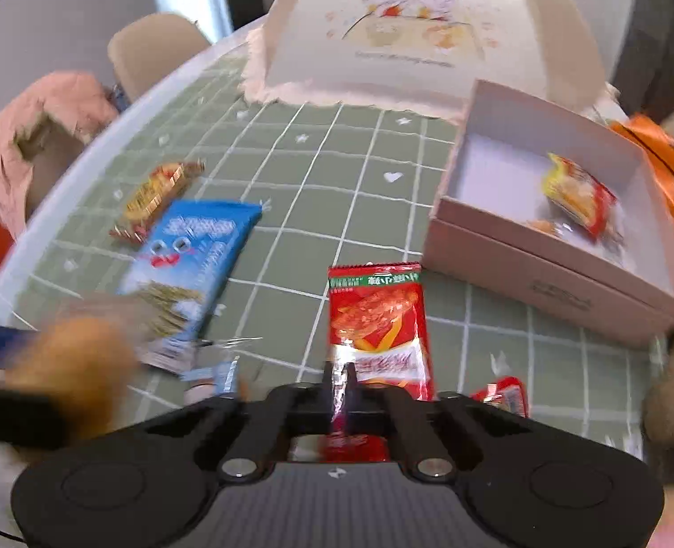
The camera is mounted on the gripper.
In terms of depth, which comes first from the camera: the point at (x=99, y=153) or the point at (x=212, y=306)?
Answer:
the point at (x=212, y=306)
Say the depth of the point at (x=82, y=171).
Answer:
0.365 m
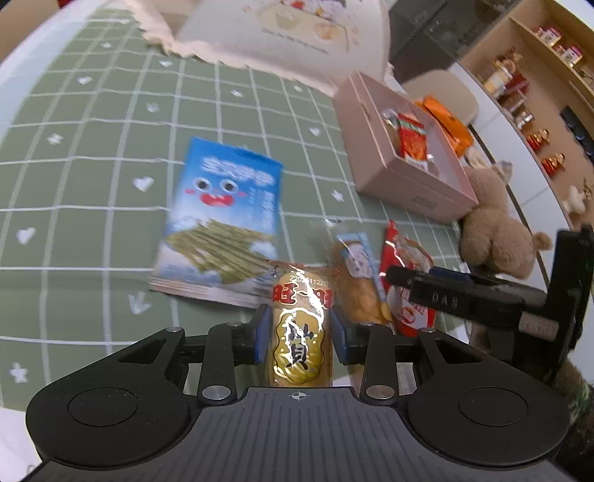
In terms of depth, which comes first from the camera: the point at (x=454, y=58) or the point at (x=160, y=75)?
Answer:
the point at (x=160, y=75)
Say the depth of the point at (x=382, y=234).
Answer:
0.309 m
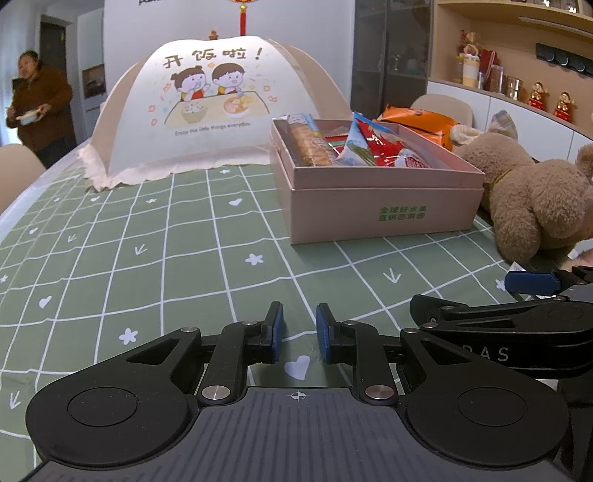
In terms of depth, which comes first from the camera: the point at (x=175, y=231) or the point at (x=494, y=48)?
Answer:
the point at (x=175, y=231)
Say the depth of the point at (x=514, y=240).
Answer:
0.202 m
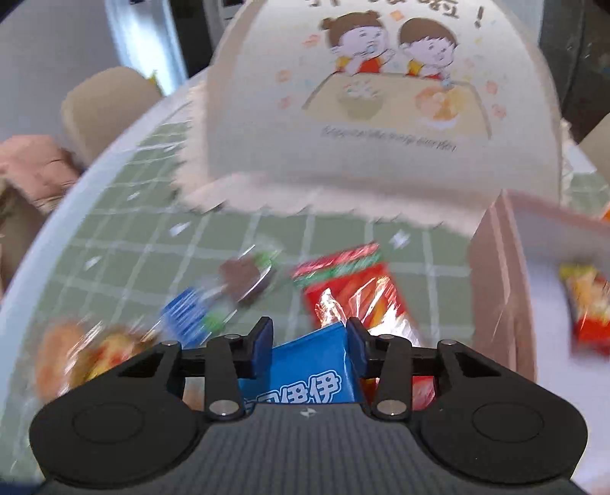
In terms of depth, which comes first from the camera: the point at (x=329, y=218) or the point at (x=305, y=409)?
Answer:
the point at (x=305, y=409)
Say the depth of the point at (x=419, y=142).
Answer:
0.218 m
